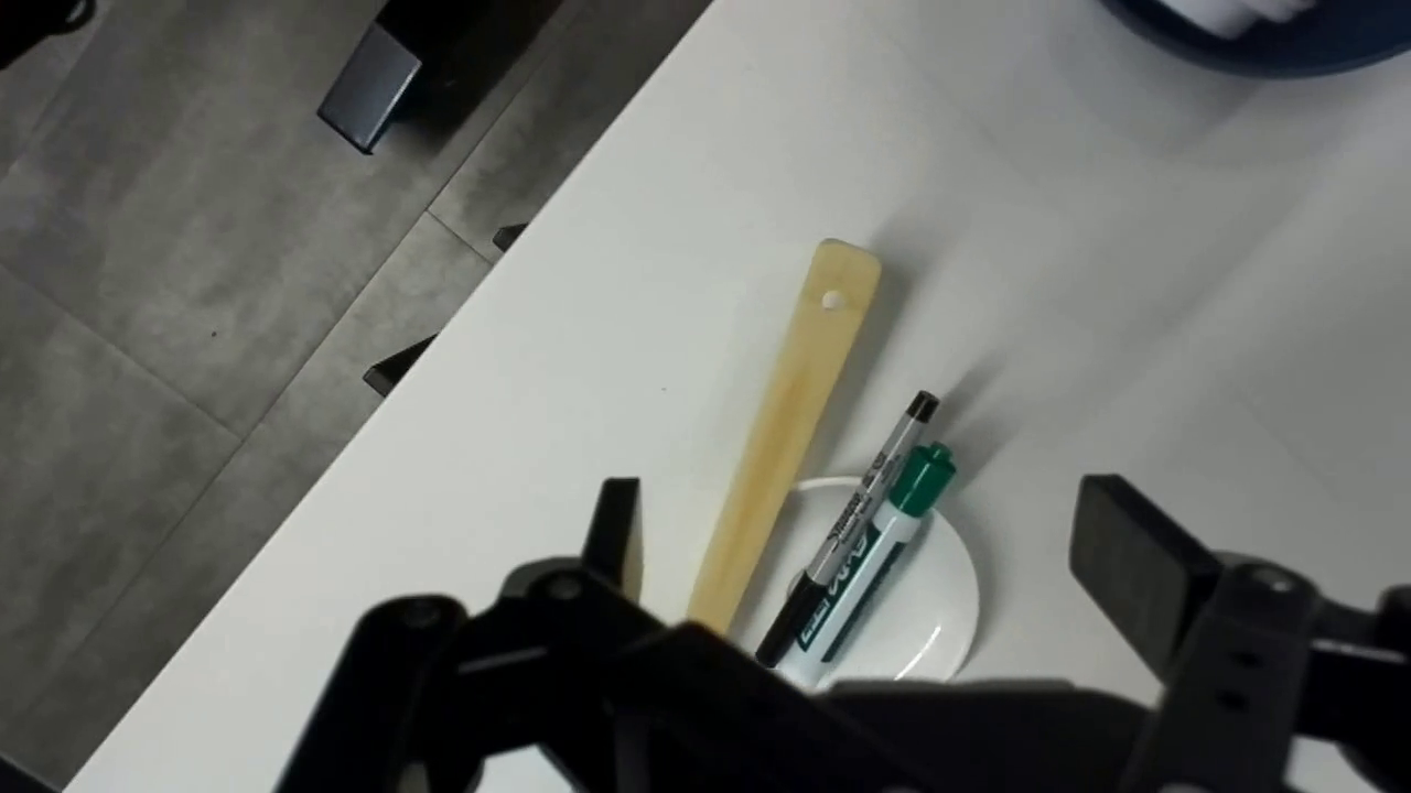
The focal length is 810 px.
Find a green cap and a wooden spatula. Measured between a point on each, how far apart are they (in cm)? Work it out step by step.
Green cap: pixel (924, 482), depth ≈ 31.6 cm
Wooden spatula: pixel (783, 419), depth ≈ 30.3 cm
Gap across the image ≈ 6.2 cm
Depth gap = 31.6 − 30.3 = 1.3 cm
Distance = √(gap across the image² + depth gap²) = √(6.2² + 1.3²) = 6.3 cm
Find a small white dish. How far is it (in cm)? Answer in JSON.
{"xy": [954, 599], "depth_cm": 35.0}
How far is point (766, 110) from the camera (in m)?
0.305
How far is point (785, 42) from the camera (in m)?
0.299
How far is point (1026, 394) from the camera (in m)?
0.333
